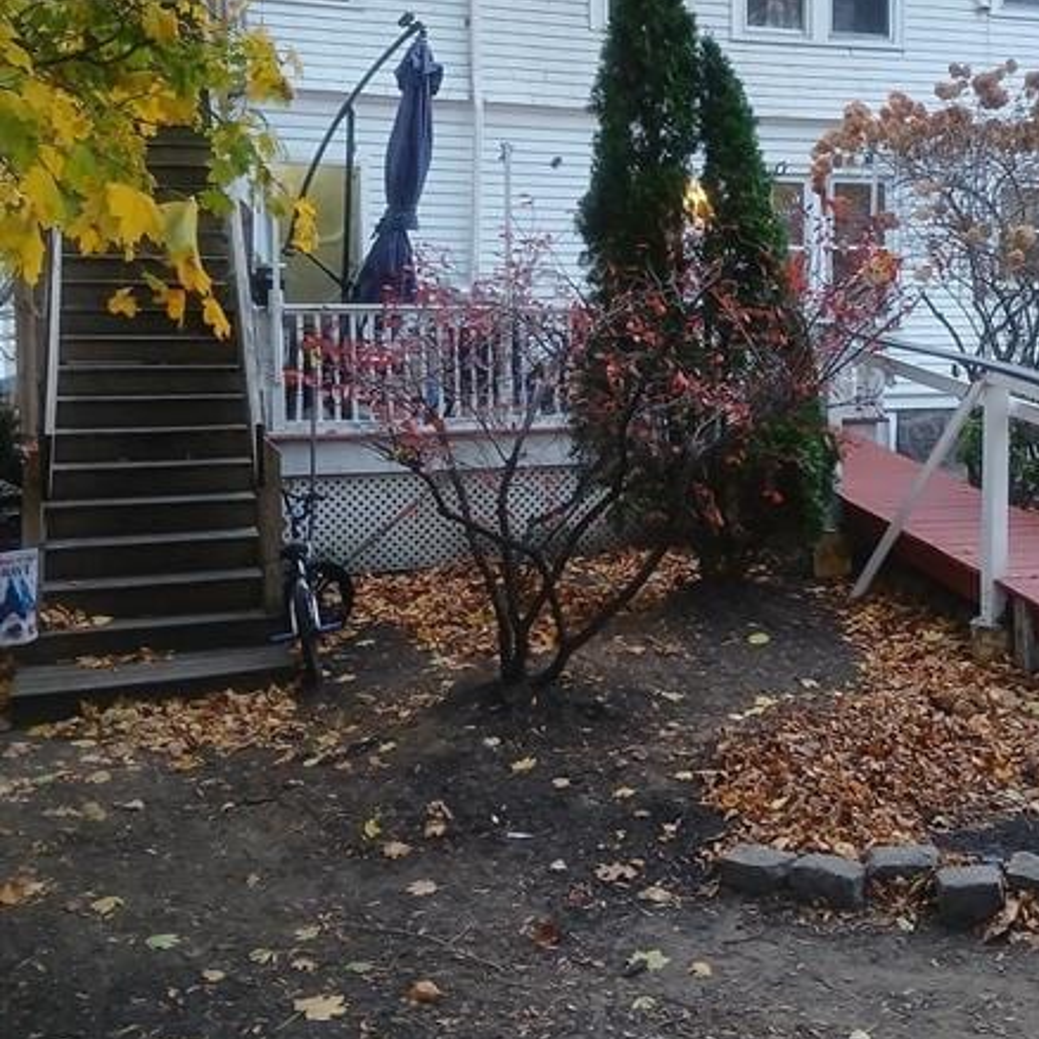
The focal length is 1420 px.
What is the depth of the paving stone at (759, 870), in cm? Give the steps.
Endpoints: (714, 864), (793, 864)
Physical span ≈ 26.4 cm
Span in pixels = 793 − 714 = 79 px
Depth = focal length × physical span / span in pixels = 1420 × 26.4 / 79 = 474.5 cm
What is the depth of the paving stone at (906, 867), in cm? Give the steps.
Endpoints: (865, 867), (939, 858)
Physical span ≈ 25.0 cm
Span in pixels = √((939 − 865)² + (867 − 858)²) = 75 px
Depth = focal length × physical span / span in pixels = 1420 × 25.0 / 75 = 473.3 cm
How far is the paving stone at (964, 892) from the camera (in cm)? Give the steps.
Endpoints: (934, 897), (1005, 897)
Physical span ≈ 22.8 cm
Span in pixels = 1005 − 934 = 71 px
Depth = focal length × physical span / span in pixels = 1420 × 22.8 / 71 = 456.0 cm
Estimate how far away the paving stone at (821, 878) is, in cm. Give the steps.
Endpoints: (789, 871), (864, 888)
Physical span ≈ 25.4 cm
Span in pixels = √((864 − 789)² + (888 − 871)²) = 77 px
Depth = focal length × physical span / span in pixels = 1420 × 25.4 / 77 = 468.4 cm
